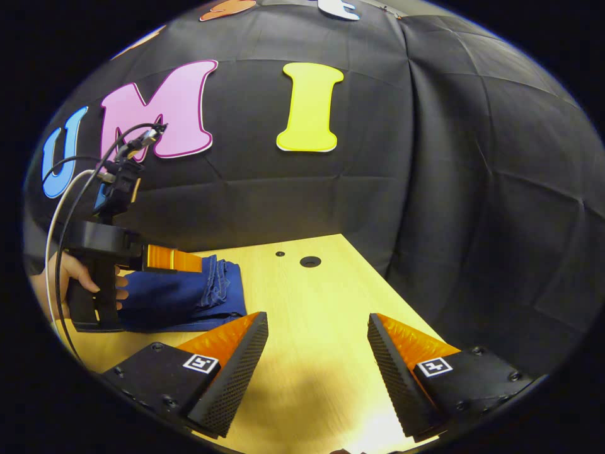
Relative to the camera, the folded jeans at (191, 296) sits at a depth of 29 centimetres.
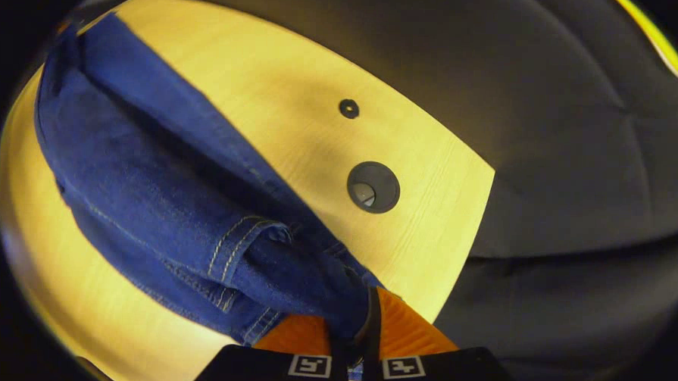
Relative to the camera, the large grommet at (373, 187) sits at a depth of 23 centimetres.
